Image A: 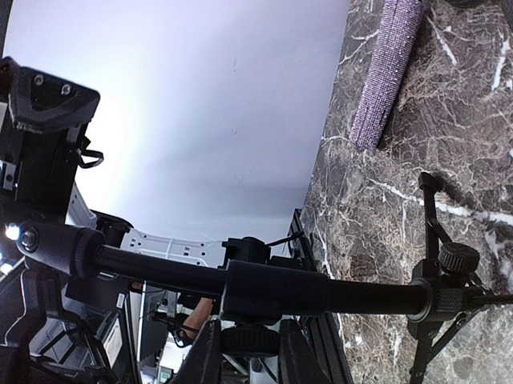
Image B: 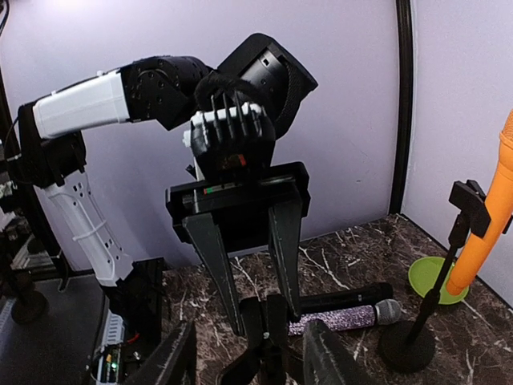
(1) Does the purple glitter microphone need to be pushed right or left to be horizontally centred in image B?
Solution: left
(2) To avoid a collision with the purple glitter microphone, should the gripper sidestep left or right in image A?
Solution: left
